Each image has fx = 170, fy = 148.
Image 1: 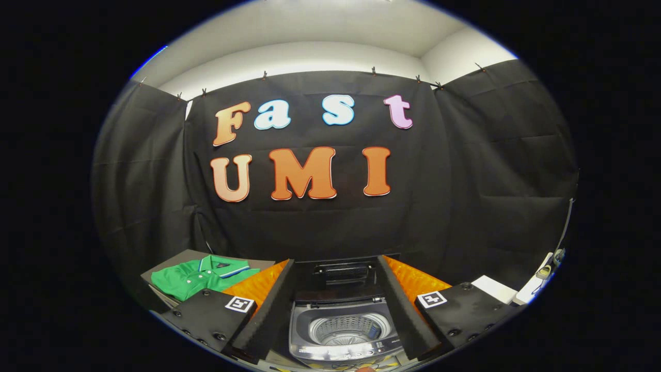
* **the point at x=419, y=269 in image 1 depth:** 102.5 cm
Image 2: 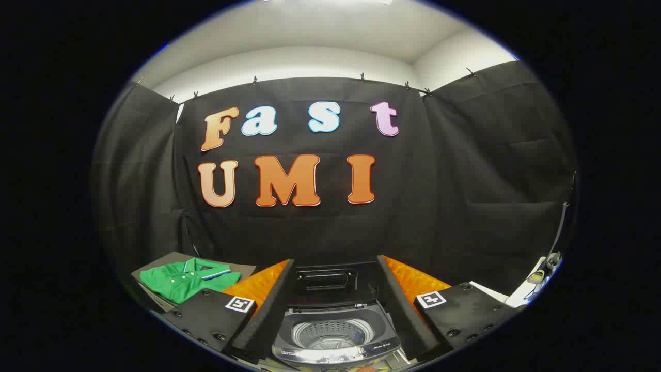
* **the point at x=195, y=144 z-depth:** 85.2 cm
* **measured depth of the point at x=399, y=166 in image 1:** 97.4 cm
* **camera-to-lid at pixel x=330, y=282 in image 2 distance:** 48.1 cm
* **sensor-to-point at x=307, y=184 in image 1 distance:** 96.6 cm
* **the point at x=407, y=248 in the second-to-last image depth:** 103.0 cm
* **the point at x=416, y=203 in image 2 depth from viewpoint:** 102.0 cm
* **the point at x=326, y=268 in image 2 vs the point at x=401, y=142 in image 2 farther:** The point at x=401, y=142 in image 2
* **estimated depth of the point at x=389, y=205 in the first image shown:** 99.7 cm
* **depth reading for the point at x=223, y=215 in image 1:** 100.7 cm
